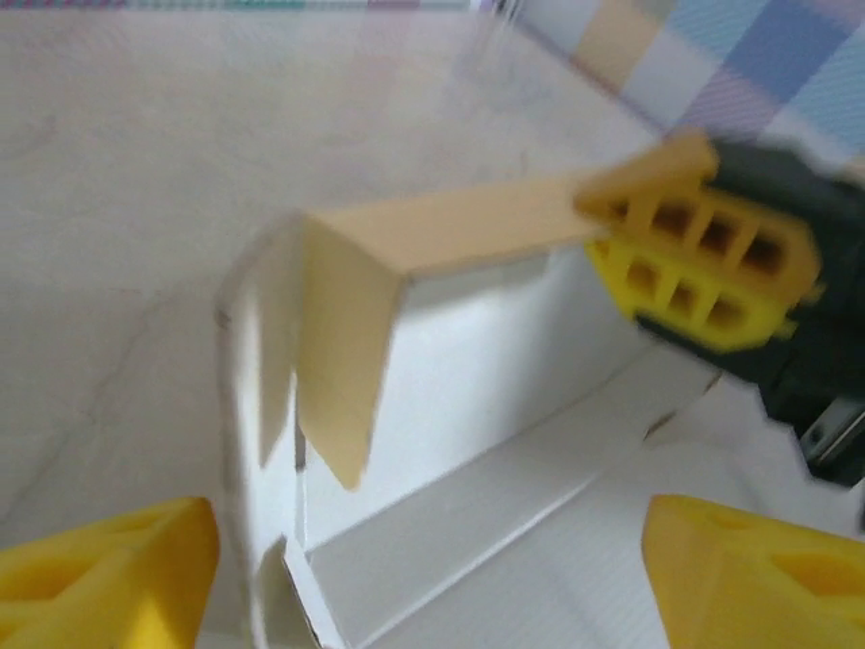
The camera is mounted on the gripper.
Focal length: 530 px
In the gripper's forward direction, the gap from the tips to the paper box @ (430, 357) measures 9 centimeters.
